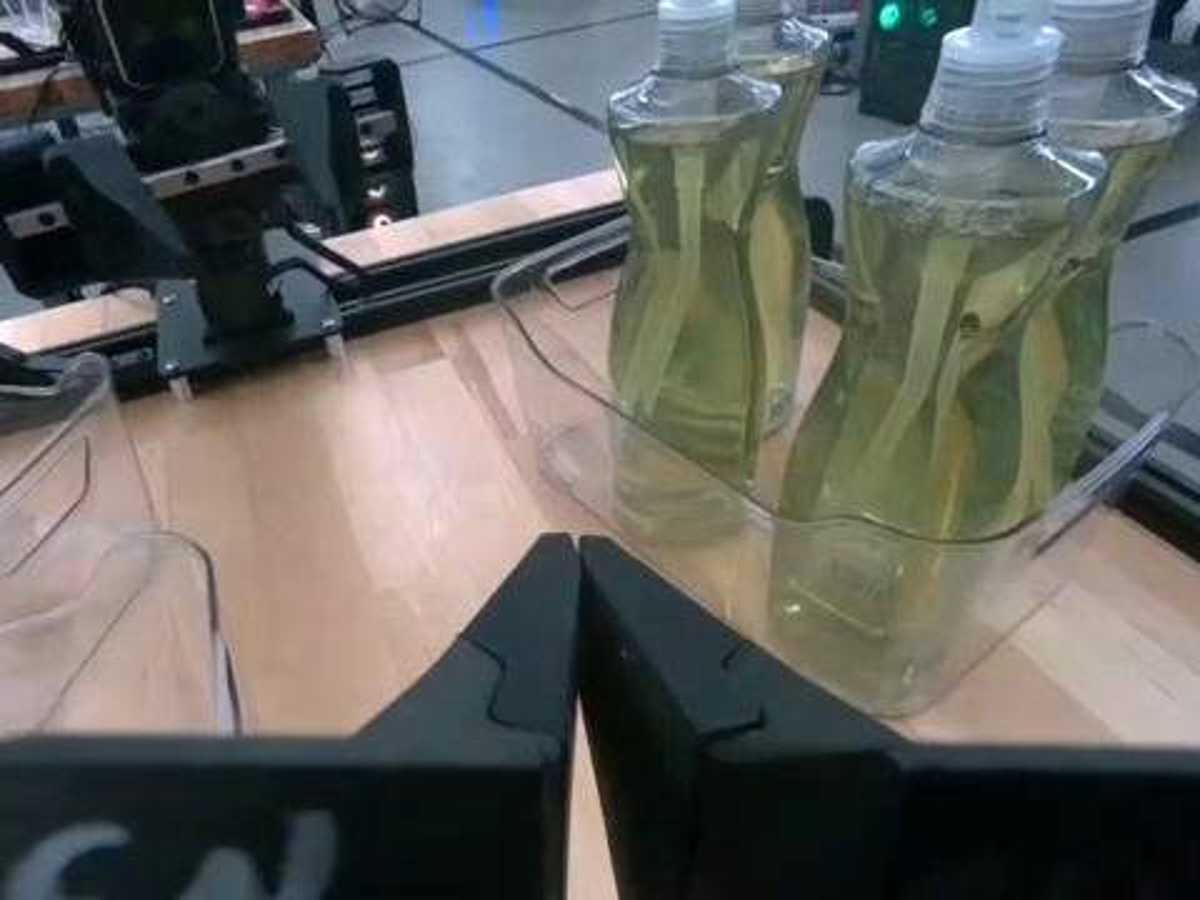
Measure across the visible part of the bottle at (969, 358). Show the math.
Real size ≈ 7.1 cm
Opposite edges: (844, 332), (1055, 376)
Size in the image = √((1055 − 844)² + (376 − 332)²) = 216 px
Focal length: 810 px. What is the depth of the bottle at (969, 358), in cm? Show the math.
Depth = focal length × real size / size in the image = 810 × 7.1 / 216 = 26.6 cm
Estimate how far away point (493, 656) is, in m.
0.071
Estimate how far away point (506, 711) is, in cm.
6.2
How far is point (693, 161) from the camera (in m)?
0.298
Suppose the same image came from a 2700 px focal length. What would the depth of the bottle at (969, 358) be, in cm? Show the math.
Depth = focal length × real size / size in the image = 2700 × 7.1 / 216 = 88.8 cm
